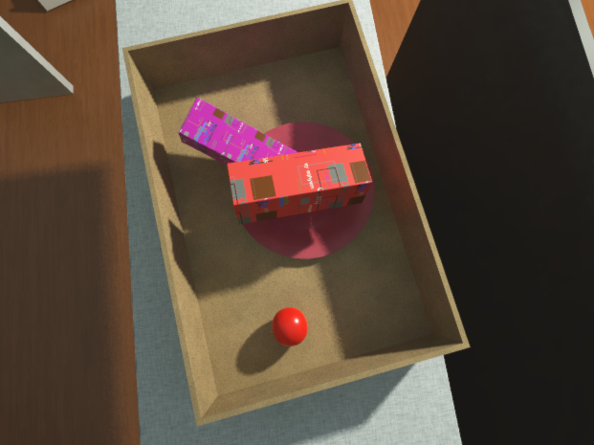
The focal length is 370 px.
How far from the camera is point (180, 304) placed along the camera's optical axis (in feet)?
1.78

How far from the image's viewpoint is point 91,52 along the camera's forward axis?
1.72m

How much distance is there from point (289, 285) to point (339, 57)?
1.530ft

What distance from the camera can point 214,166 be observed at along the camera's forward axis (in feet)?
2.29

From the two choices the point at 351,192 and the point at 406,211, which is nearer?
the point at 351,192

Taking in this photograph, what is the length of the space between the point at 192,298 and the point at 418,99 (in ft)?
3.34

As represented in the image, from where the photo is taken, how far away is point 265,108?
0.72 metres

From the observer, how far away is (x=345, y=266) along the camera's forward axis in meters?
0.67

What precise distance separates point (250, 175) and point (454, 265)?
85.5 cm

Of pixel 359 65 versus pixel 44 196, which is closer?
pixel 359 65

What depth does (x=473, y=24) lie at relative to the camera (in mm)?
876

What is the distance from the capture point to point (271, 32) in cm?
65.6

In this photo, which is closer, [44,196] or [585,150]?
[585,150]

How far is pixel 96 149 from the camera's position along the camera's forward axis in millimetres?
1630

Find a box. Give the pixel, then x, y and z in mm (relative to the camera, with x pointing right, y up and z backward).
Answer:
(226, 136), at (-114, 138, -590)

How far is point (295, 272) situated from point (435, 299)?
9.42 inches

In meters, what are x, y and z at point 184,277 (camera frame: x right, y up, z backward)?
(-0.185, -0.089, -0.602)

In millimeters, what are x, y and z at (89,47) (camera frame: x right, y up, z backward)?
(-976, 823, -1725)
